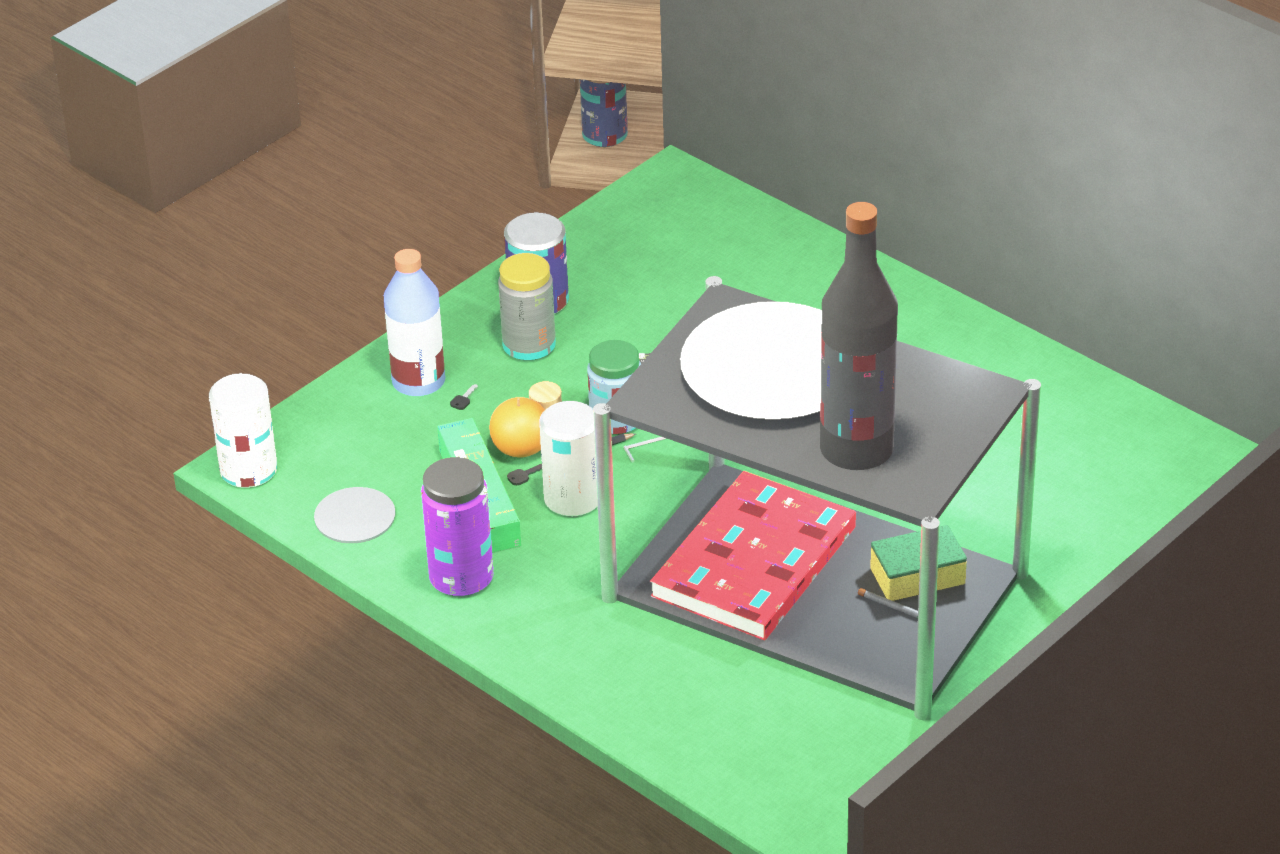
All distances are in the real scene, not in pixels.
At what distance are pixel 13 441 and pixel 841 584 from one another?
1977mm

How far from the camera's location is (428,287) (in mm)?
3850

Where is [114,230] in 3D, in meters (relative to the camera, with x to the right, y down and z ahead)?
(-0.890, -0.333, 5.619)

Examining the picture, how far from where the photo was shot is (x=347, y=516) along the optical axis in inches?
148.01

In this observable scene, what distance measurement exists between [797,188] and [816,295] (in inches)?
7.10

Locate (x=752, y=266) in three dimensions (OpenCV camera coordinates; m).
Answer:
(0.139, -0.198, 4.099)

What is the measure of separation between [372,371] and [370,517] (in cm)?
26.6

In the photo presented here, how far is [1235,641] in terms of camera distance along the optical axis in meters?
3.691

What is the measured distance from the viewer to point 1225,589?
3605mm

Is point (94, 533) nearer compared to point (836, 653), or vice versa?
point (836, 653)

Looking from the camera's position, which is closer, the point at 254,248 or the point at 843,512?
the point at 843,512

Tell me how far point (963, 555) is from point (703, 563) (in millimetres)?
284

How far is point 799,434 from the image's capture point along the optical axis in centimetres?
343.5

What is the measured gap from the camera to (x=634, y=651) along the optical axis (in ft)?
11.765

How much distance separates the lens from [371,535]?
3734 mm

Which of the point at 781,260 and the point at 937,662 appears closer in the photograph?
the point at 937,662

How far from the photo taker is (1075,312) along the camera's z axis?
12.868 ft
